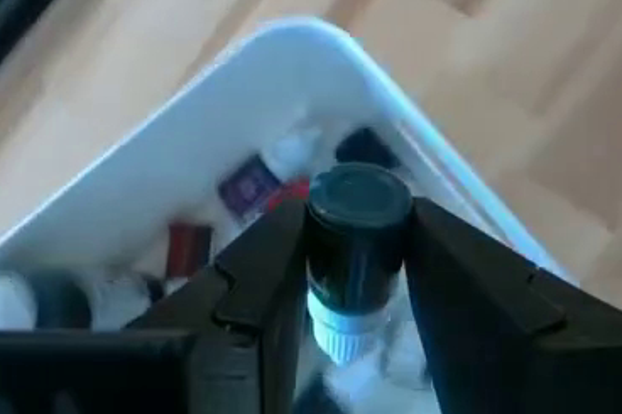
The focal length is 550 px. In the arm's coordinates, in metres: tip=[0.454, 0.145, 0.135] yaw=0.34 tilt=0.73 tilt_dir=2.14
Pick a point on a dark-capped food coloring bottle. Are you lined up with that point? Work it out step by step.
Dark-capped food coloring bottle: pixel (352, 245)
Where the gripper would land, going straight down: (363, 226)
Error right in the picture ≈ 0.000 m
Error up in the picture ≈ -0.006 m
Picture right, in the arm's axes = (cos(yaw), sin(yaw)) = (cos(0.34), sin(0.34)) = (0.943, 0.333)
Picture up, in the arm's axes = (-sin(yaw), cos(yaw)) = (-0.333, 0.943)
Move = error right × picture right + error up × picture up = 0.000 × (0.943, 0.333) + (-0.006) × (-0.333, 0.943) = (0.002, -0.006) m
Goal = tip + move = (0.454, 0.145) + (0.002, -0.006) = (0.456, 0.139) m
Length of the move = √(0.002² + (-0.006)²) = 0.006 m
Lined up (within 0.02 m)? 0.006 < 0.02, so yes
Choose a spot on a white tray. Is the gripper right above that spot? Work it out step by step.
White tray: pixel (278, 59)
Where the gripper would land, going straight down: (363, 226)
Error right in the picture ≈ -0.030 m
Error up in the picture ≈ 0.062 m
Picture right, in the arm's axes = (cos(yaw), sin(yaw)) = (cos(0.34), sin(0.34)) = (0.943, 0.333)
Picture up, in the arm's axes = (-sin(yaw), cos(yaw)) = (-0.333, 0.943)
Move = error right × picture right + error up × picture up = -0.030 × (0.943, 0.333) + 0.062 × (-0.333, 0.943) = (-0.049, 0.048) m
Goal = tip + move = (0.454, 0.145) + (-0.049, 0.048) = (0.405, 0.193) m
Length of the move = √((-0.049)² + 0.048²) = 0.069 m
Lined up (within 0.02 m)? 0.069 ≥ 0.02, so no
